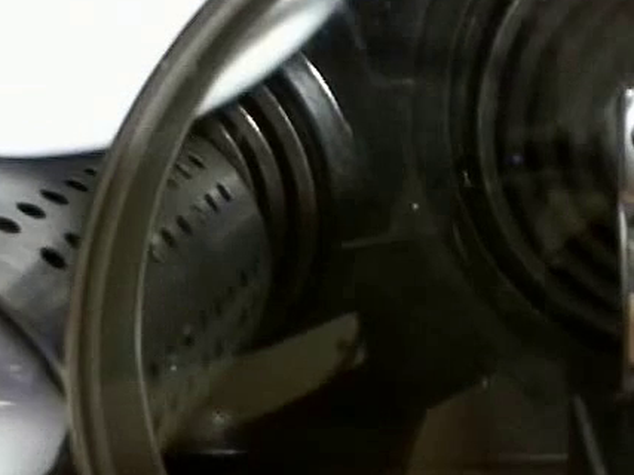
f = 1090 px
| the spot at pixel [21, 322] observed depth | 27.4 centimeters |
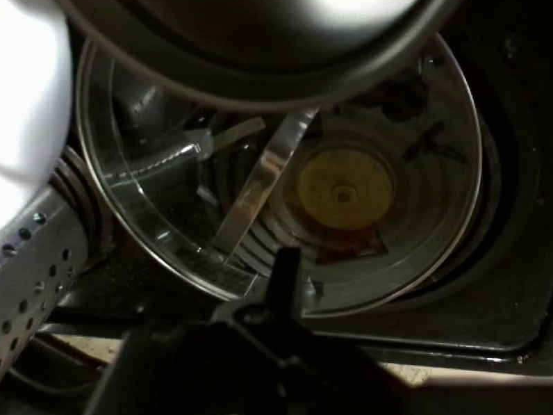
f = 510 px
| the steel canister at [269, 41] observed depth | 11.2 centimeters |
